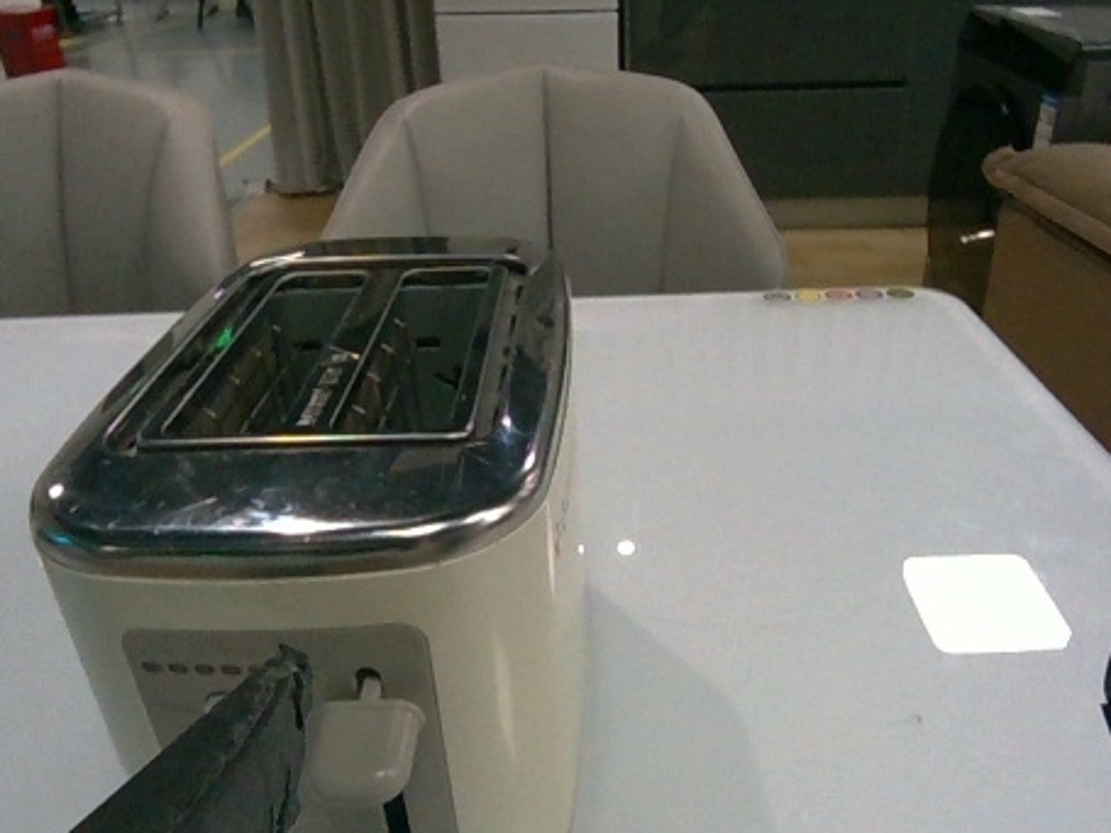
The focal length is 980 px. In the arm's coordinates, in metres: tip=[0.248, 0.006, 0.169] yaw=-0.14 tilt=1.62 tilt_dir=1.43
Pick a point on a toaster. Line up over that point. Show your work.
Toaster: pixel (330, 555)
Going straight down, the gripper lands: below the image
Gap right in the image ≈ -0.076 m
Gap up in the image ≈ 0.126 m
Image right, in the arm's axes = (cos(yaw), sin(yaw)) = (cos(-0.14), sin(-0.14)) = (0.990, -0.140)
Image up, in the arm's axes = (-sin(yaw), cos(yaw)) = (0.140, 0.990)
Move = gap right × image right + gap up × image up = -0.076 × (0.990, -0.140) + 0.126 × (0.140, 0.990) = (-0.058, 0.135) m
Target = tip + move = (0.248, 0.006) + (-0.058, 0.135) = (0.190, 0.141) m
Distance to move = √((-0.058)² + 0.135²) = 0.147 m
Lined up to begin with (within 0.02 m)? 0.147 ≥ 0.02, so no
